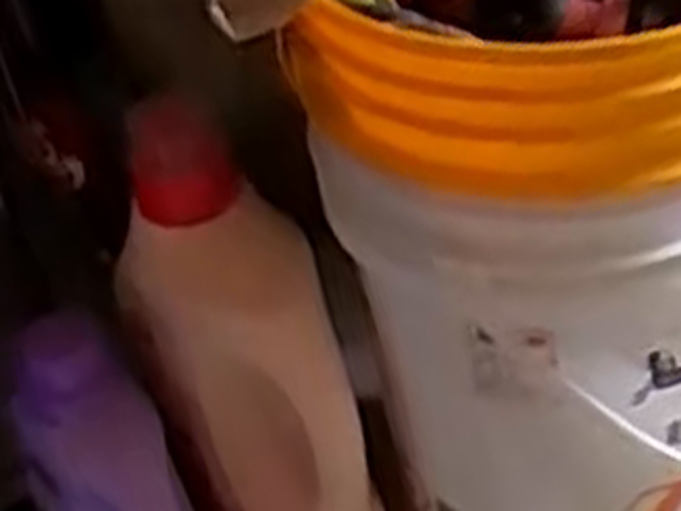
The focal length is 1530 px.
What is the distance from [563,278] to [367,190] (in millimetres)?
113

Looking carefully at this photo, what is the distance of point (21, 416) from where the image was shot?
2.881ft

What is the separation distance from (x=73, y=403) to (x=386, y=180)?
240 mm

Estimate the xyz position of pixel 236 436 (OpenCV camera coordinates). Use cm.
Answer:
(-6.4, 11.2, 96.7)

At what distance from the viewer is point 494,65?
69.8cm

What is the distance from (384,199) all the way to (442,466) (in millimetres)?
213

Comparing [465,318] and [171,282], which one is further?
[171,282]

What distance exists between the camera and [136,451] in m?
0.89

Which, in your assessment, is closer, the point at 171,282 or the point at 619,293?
the point at 619,293

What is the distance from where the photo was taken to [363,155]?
2.600ft

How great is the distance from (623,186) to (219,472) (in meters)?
0.38

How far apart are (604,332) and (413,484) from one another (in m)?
0.21

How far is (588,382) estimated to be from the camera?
842 mm

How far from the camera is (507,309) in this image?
2.675ft

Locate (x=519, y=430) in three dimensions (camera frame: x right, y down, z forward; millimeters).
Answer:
(103, 100, 883)

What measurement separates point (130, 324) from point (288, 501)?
151 mm

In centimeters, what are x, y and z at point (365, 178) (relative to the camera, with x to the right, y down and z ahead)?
(1.3, -4.0, 80.1)

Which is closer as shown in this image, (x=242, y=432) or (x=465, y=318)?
(x=465, y=318)

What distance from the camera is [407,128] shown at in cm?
75.5

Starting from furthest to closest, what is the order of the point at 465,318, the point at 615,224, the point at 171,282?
1. the point at 171,282
2. the point at 465,318
3. the point at 615,224

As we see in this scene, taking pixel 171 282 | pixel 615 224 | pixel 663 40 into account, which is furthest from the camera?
pixel 171 282

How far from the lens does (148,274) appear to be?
93.3 cm

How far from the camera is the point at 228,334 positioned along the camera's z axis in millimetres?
921
